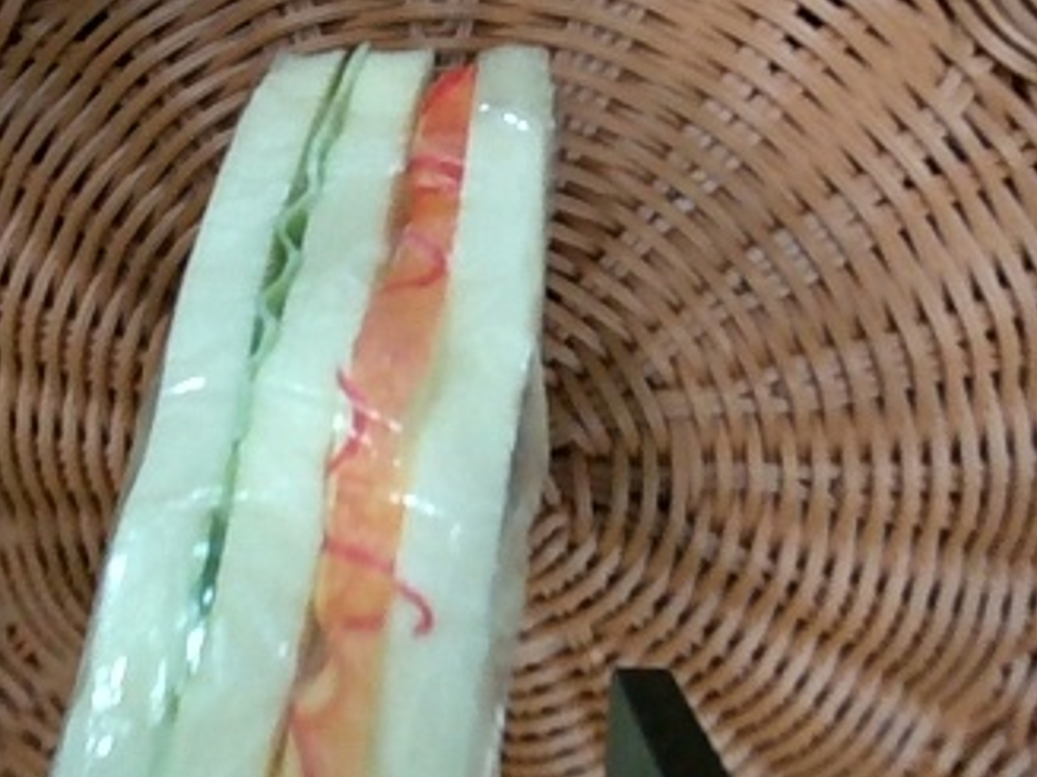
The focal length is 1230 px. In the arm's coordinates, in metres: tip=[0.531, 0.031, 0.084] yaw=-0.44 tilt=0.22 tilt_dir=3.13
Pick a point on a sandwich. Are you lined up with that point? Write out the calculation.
Sandwich: pixel (344, 559)
Where the gripper would land: (256, 686)
Offset right in the image ≈ 0.013 m
Offset up in the image ≈ 0.023 m
Image right, in the arm's axes = (cos(yaw), sin(yaw)) = (cos(-0.44), sin(-0.44)) = (0.905, -0.426)
Image up, in the arm's axes = (-sin(yaw), cos(yaw)) = (0.426, 0.905)
Move = offset right × image right + offset up × image up = 0.013 × (0.905, -0.426) + 0.023 × (0.426, 0.905) = (0.022, 0.015) m
Goal = tip + move = (0.531, 0.031) + (0.022, 0.015) = (0.553, 0.046) m
Length of the move = √(0.022² + 0.015²) = 0.027 m
Lined up (within 0.02 m)? 0.027 ≥ 0.02, so no
